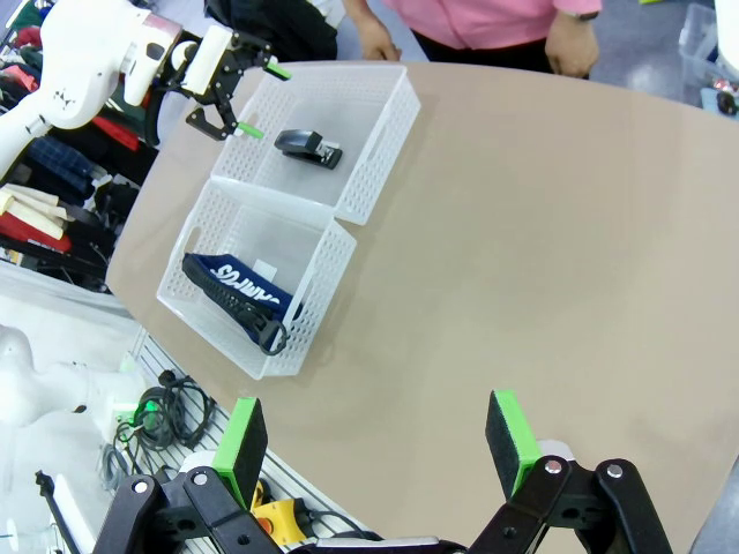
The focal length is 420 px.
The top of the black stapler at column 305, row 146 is 5.1cm above the tabletop.
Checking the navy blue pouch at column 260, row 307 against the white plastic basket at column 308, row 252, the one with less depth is the navy blue pouch.
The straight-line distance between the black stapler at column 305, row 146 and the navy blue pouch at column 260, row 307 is 24.4cm.
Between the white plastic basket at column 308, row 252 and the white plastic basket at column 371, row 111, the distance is 23.1cm.
